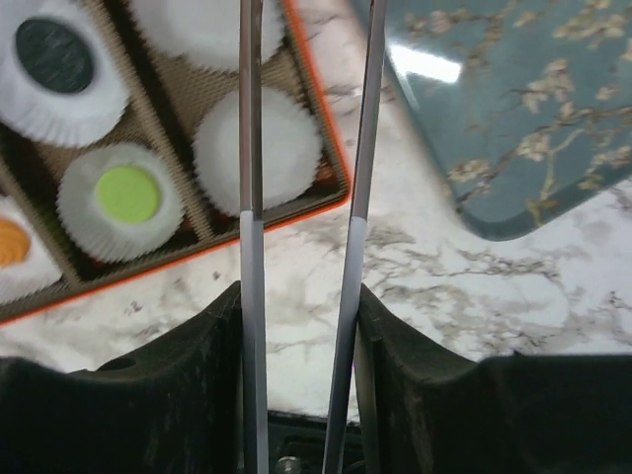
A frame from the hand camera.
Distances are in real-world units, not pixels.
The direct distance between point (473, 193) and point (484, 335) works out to 14.8 cm.
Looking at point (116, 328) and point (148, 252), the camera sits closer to point (148, 252).
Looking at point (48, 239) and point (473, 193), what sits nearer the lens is point (48, 239).
